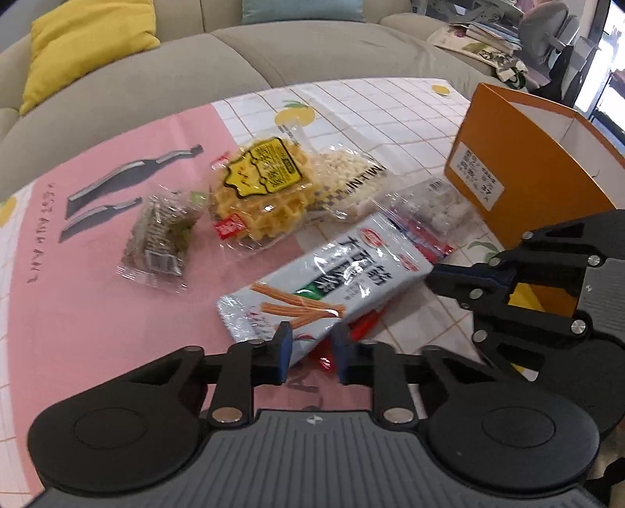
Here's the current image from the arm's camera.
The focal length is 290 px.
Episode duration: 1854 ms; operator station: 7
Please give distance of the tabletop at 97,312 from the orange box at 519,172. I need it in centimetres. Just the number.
36.0

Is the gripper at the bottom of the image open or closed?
Open

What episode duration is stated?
1854 ms

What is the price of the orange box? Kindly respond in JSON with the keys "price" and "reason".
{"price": null, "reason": "The price cannot be determined from the photo."}

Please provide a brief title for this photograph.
Snack Packets Before a Robotic Gripper

